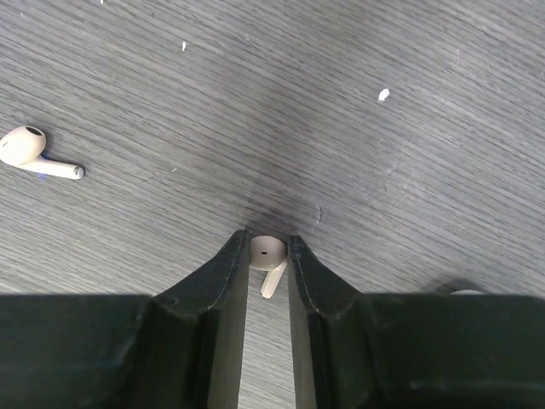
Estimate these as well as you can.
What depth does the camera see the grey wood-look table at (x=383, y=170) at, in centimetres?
Looks like 13.9 cm.
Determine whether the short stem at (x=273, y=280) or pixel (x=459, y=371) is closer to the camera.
Pixel (x=459, y=371), by the look of it.
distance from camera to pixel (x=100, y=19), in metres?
I'd say 0.127 m.
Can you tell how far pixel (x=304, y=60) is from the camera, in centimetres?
Roughly 12.8 cm.
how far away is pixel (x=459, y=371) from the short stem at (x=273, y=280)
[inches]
That's roughly 5.1 in.
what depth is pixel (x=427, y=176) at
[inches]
The camera is 5.5 in from pixel (x=427, y=176).
